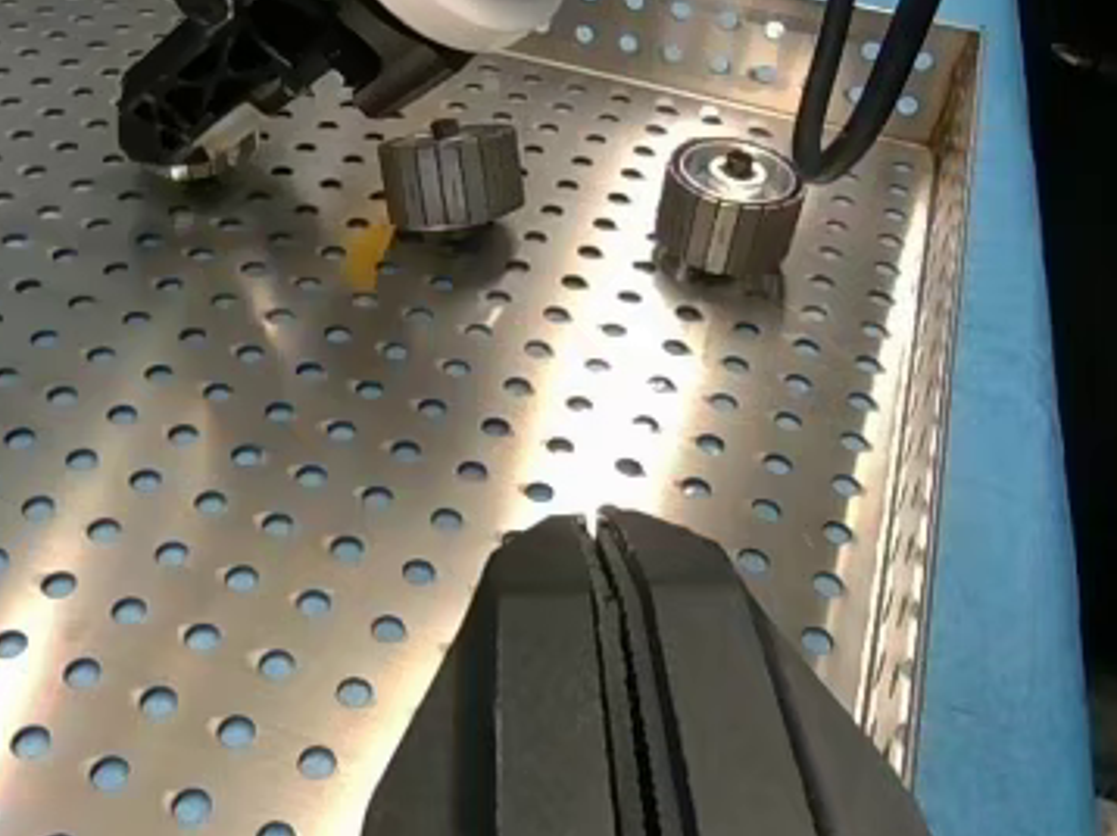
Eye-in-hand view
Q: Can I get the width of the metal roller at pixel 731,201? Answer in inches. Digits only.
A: 1.3
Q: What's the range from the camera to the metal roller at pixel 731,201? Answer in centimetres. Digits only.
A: 28.9
